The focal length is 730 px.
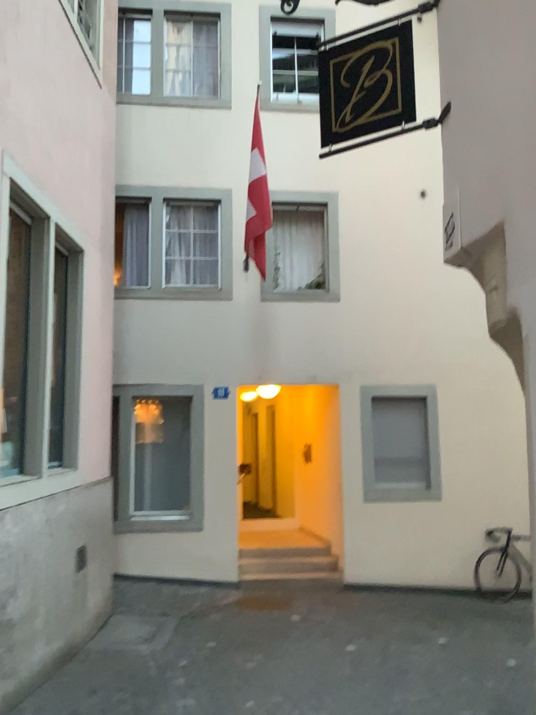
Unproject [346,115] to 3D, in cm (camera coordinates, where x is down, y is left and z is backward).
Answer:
(-116, -37, -348)

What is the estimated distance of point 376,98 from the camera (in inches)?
134

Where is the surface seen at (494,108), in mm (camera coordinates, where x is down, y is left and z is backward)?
(-856, -777, -2501)

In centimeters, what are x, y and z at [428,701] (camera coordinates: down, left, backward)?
(224, -105, -491)

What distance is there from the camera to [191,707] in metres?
4.61

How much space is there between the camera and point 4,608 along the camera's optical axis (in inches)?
181

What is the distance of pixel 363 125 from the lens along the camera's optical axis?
11.2ft

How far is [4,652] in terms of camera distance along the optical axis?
4553 millimetres

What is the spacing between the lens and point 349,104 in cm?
348

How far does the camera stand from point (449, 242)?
2977 millimetres

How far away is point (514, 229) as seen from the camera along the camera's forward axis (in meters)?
2.36

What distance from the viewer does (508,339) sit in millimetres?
2528
